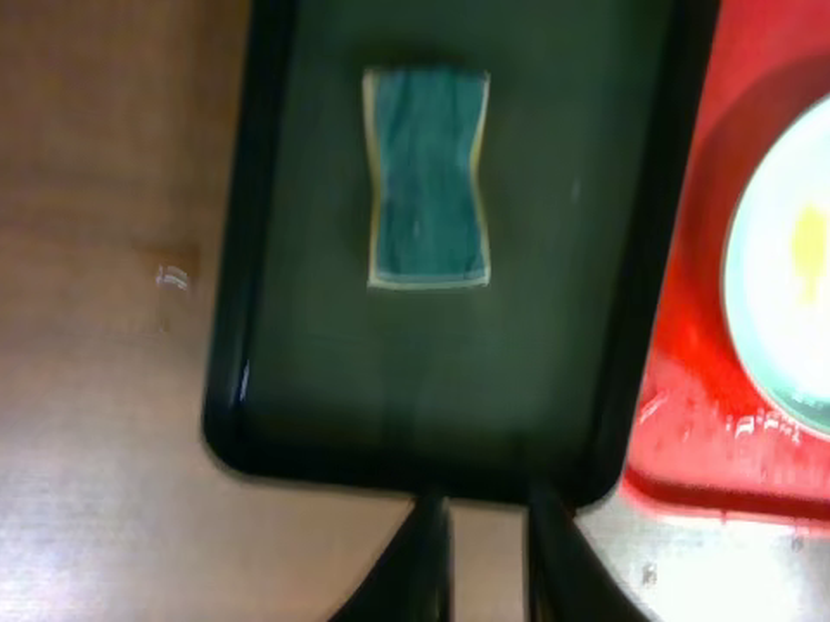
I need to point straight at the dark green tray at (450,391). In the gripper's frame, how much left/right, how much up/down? left by 20 millimeters / down by 88 millimeters
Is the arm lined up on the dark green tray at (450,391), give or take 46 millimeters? no
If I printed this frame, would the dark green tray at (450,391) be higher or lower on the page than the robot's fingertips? higher
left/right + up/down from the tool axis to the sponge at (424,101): left by 28 millimeters / up by 48 millimeters
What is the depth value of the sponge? 237 millimeters
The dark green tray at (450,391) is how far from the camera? 283 millimeters
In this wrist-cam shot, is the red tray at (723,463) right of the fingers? yes
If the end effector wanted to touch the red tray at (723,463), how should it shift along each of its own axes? right by 129 millimeters / down by 140 millimeters / forward by 171 millimeters
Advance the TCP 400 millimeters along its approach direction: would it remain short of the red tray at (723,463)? no
